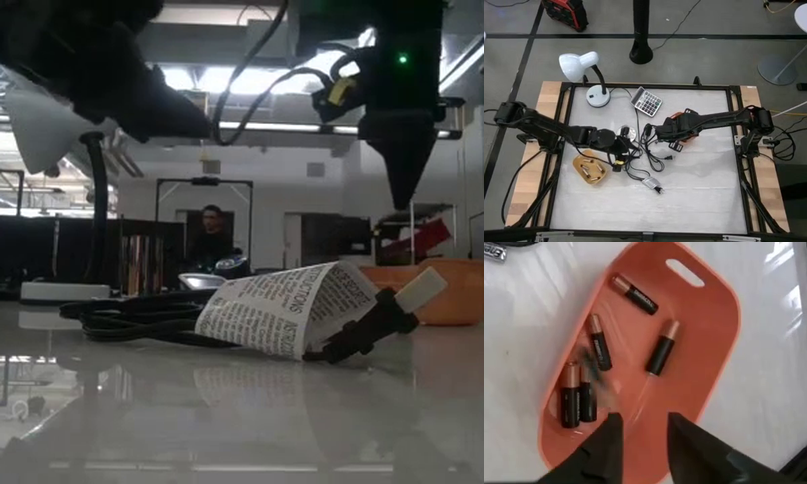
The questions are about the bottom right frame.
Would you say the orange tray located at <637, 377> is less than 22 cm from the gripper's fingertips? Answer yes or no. yes
